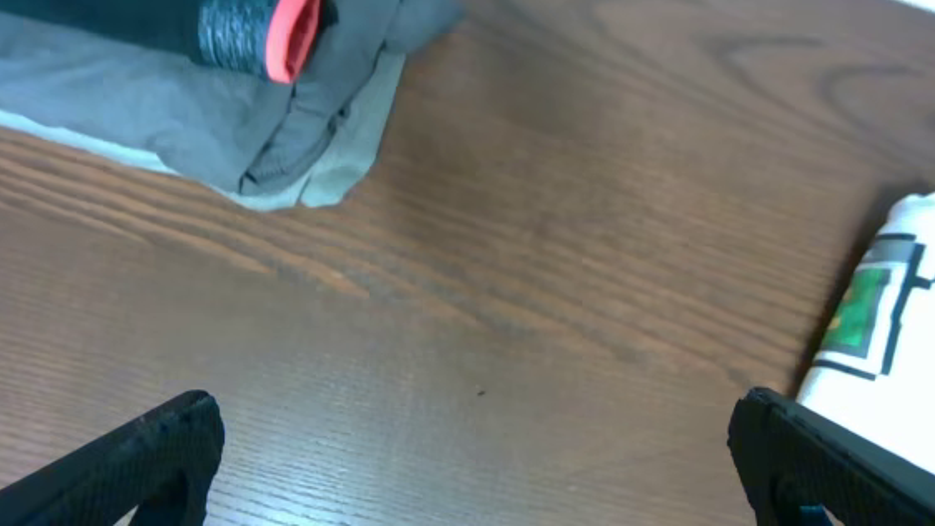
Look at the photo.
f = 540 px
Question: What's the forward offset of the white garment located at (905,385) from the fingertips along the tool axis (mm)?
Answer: About 187 mm.

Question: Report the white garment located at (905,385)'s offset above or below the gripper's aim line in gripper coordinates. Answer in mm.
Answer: 164 mm down.

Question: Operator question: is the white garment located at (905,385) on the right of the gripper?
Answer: Yes.

